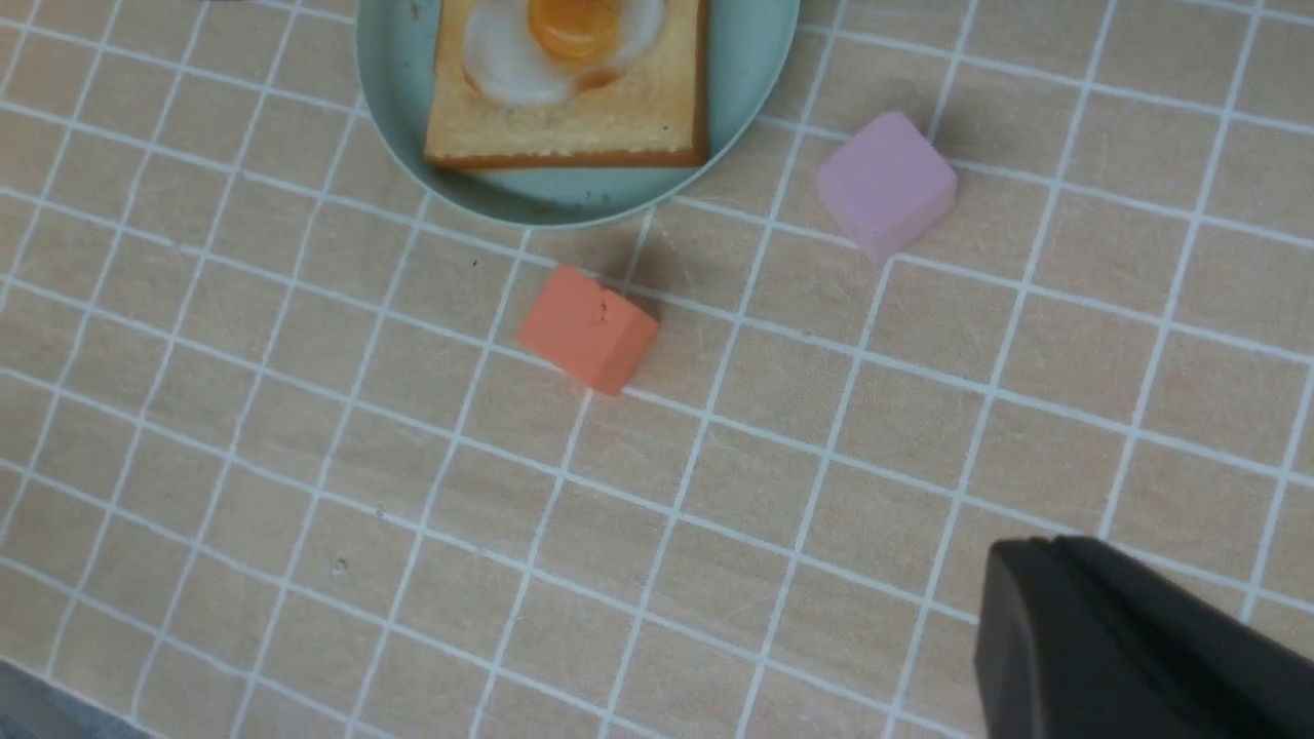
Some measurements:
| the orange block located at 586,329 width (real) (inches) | 1.8 |
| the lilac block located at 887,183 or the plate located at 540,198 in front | lilac block |
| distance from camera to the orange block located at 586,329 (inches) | 13.3 |
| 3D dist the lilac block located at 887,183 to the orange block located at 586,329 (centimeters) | 11.8 |
